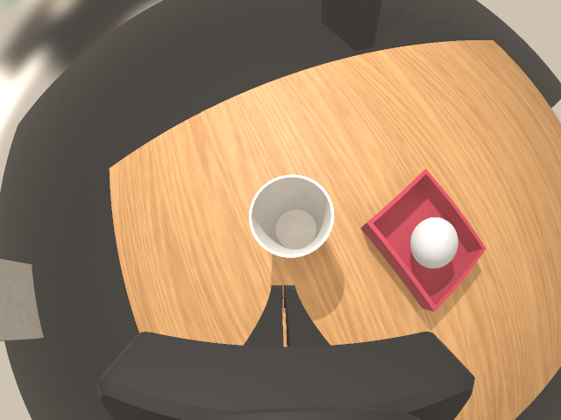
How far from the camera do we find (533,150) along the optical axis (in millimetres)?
293

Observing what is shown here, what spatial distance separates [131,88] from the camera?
1.70 meters

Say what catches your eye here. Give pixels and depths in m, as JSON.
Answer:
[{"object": "cup", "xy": [291, 216], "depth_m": 0.322}, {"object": "ball", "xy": [434, 242], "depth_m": 0.229}, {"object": "tray", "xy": [400, 233], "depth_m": 0.297}]

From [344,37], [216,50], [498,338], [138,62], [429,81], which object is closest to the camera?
[498,338]

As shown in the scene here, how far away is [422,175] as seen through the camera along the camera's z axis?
0.28 metres

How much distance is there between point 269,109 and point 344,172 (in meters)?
0.17

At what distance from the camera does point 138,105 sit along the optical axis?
1595mm

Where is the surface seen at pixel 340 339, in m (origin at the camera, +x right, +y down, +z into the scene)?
(0.080, 0.173, 0.273)

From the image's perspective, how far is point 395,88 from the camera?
366mm

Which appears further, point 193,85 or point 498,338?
point 193,85

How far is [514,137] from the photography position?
1.007 feet

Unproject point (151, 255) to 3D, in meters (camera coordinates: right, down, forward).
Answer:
(-0.213, 0.076, 0.338)

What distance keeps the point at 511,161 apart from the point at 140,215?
0.72m

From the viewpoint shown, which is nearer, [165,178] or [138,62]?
[165,178]

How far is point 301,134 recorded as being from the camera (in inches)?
14.19

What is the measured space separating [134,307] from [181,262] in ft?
0.42

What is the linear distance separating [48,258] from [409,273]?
100.71 inches

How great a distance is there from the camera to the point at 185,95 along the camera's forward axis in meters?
1.52
